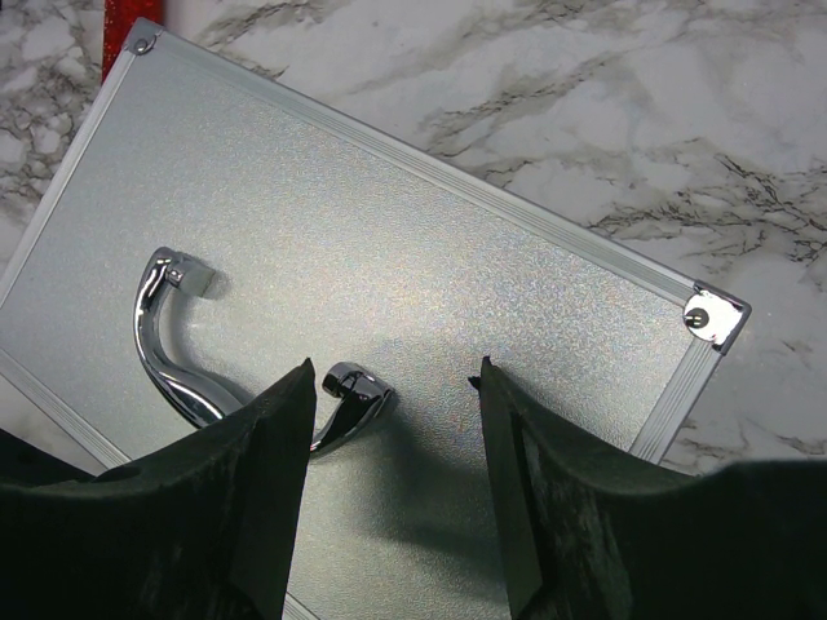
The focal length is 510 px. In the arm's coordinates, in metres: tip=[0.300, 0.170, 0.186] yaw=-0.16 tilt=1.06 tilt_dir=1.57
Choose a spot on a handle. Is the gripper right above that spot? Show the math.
Handle: pixel (346, 388)
Going straight down, the gripper lands at: (405, 380)
Error right in the image ≈ -0.016 m
Error up in the image ≈ -0.003 m
Image right, in the arm's axes = (cos(yaw), sin(yaw)) = (cos(-0.16), sin(-0.16)) = (0.987, -0.159)
Image up, in the arm's axes = (-sin(yaw), cos(yaw)) = (0.159, 0.987)
Move = error right × image right + error up × image up = -0.016 × (0.987, -0.159) + (-0.003) × (0.159, 0.987) = (-0.016, 0.000) m
Target = tip + move = (0.300, 0.170) + (-0.016, 0.000) = (0.284, 0.170) m
Length of the move = √((-0.016)² + 0.000²) = 0.016 m
Lined up (within 0.02 m)? 0.016 < 0.02, so yes
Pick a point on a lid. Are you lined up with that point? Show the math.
Lid: pixel (427, 246)
Going straight down, the gripper lands at: (405, 380)
Error right in the image ≈ 0.008 m
Error up in the image ≈ 0.041 m
Image right, in the arm's axes = (cos(yaw), sin(yaw)) = (cos(-0.16), sin(-0.16)) = (0.987, -0.159)
Image up, in the arm's axes = (-sin(yaw), cos(yaw)) = (0.159, 0.987)
Move = error right × image right + error up × image up = 0.008 × (0.987, -0.159) + 0.041 × (0.159, 0.987) = (0.014, 0.039) m
Target = tip + move = (0.300, 0.170) + (0.014, 0.039) = (0.314, 0.209) m
Length of the move = √(0.014² + 0.039²) = 0.041 m
Lined up (within 0.02 m)? 0.041 ≥ 0.02, so no
